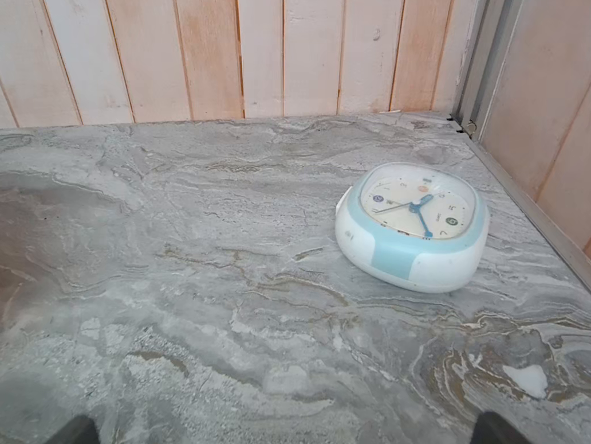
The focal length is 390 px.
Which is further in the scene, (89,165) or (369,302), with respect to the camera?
(89,165)

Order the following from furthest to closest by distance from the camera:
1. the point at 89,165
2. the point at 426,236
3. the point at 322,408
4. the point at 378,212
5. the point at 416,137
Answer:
the point at 416,137 > the point at 89,165 > the point at 378,212 > the point at 426,236 > the point at 322,408

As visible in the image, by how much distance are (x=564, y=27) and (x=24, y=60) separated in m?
0.56

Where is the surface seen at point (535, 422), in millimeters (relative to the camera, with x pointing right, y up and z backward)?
(118, -93, -197)

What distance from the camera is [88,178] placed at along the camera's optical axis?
0.35 meters

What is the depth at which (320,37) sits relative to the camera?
44.1 centimetres

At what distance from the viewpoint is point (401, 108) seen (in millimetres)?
499

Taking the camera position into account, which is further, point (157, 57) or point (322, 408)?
point (157, 57)

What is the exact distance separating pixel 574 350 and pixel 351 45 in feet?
1.17

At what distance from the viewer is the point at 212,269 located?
0.27m

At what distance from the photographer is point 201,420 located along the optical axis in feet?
0.64

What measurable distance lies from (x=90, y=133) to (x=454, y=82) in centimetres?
43.8

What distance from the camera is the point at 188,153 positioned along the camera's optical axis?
386 millimetres

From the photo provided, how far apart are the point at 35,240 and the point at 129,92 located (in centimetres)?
22.7

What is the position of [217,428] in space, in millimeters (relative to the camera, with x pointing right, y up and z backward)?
(-39, -96, -192)

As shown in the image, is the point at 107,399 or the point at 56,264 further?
the point at 56,264

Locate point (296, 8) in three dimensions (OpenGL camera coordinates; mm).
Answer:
(0, 221, -422)

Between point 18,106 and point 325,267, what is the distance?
0.43m

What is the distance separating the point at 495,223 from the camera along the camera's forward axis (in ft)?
1.01

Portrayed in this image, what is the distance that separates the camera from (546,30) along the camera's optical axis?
0.38 m

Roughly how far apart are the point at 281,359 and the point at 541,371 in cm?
14.3

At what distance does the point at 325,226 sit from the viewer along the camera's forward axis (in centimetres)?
30.3

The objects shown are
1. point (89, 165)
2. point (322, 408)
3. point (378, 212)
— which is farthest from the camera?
point (89, 165)
